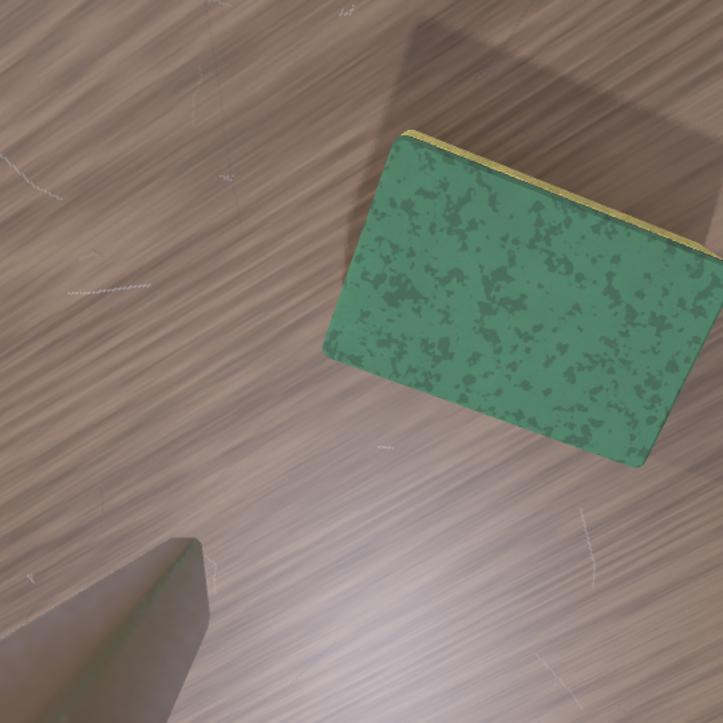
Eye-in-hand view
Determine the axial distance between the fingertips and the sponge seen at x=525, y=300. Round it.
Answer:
11 centimeters.
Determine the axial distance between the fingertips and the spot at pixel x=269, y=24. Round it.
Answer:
14 centimeters.
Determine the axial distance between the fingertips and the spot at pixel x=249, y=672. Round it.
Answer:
14 centimeters.
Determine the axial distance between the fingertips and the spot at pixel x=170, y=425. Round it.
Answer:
14 centimeters.
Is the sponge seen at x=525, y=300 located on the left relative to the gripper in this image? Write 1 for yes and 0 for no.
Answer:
0
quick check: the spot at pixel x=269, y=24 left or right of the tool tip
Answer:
Left.
